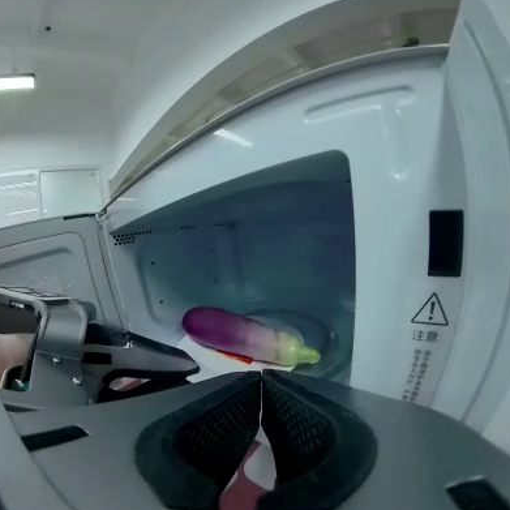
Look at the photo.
Set the gripper width for the eggplant @ (215, 329): how wide is it, in cm? Number only. 4.2
